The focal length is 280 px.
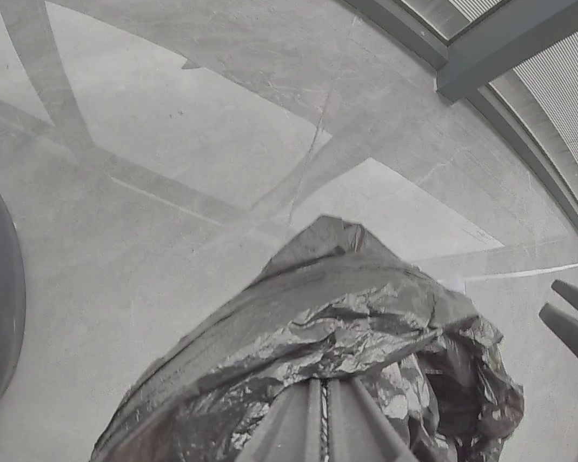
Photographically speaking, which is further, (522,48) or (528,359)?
(528,359)

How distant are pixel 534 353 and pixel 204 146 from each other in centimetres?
96.4

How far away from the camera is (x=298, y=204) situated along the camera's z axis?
1.255 feet

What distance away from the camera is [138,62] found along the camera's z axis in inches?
12.65

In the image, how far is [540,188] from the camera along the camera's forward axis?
795mm

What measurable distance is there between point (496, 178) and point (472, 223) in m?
0.227

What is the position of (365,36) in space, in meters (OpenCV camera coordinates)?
(0.162, -0.433, 0.521)

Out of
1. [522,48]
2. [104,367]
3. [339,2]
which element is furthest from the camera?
[339,2]

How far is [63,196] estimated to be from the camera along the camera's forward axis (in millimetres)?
268

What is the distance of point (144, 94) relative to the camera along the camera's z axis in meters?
0.321

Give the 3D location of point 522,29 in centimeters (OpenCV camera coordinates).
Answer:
(47.0, -41.6, 36.6)

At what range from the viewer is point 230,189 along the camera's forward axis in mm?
348

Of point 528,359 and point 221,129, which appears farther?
point 528,359

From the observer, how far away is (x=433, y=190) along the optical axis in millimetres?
505

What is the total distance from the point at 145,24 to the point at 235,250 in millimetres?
360

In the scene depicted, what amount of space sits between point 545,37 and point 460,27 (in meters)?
0.252

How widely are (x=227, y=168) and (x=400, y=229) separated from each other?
0.295m

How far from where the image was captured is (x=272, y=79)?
0.402 m

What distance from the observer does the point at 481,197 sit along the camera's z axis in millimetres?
579

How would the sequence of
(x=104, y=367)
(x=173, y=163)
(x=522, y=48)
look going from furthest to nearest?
(x=522, y=48), (x=173, y=163), (x=104, y=367)

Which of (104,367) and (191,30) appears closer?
(104,367)

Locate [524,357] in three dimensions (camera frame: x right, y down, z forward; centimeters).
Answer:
(62.1, 35.7, 55.9)

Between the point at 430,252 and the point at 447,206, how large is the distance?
0.404 feet
